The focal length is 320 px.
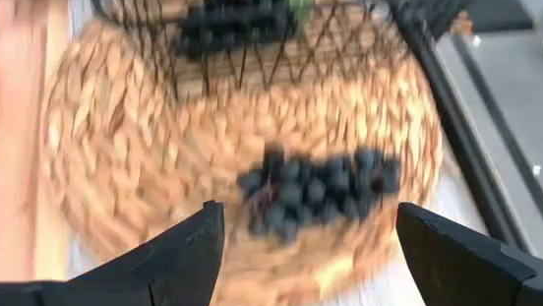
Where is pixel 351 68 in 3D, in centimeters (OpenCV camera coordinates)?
(8.6, -9.0, 33.8)

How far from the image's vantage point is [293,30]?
0.31m

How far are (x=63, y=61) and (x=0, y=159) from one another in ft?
0.33

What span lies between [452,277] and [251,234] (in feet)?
0.64

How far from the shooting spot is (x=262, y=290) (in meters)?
0.24

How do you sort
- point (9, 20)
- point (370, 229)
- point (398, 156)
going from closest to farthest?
point (370, 229), point (398, 156), point (9, 20)

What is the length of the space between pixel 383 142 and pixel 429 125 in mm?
58

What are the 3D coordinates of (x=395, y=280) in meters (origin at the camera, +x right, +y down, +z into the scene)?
(0.107, 0.110, 0.265)

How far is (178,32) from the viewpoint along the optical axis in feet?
0.96

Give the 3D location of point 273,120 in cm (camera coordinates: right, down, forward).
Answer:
(0.3, -3.1, 30.4)

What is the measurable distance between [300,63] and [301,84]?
26 millimetres

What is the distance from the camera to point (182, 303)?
0.236ft

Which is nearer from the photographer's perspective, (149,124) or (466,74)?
(149,124)

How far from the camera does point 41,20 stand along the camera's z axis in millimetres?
335

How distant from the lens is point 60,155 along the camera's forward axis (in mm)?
270

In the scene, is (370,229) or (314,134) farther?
(314,134)

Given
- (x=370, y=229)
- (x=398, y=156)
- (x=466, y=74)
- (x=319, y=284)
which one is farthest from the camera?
(x=466, y=74)

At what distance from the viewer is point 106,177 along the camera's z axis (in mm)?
266

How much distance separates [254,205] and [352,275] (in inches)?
3.99

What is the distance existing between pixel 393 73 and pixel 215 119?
197 mm

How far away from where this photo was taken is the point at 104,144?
10.91 inches

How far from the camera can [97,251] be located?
0.24 m

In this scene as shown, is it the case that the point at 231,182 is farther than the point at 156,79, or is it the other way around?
the point at 156,79
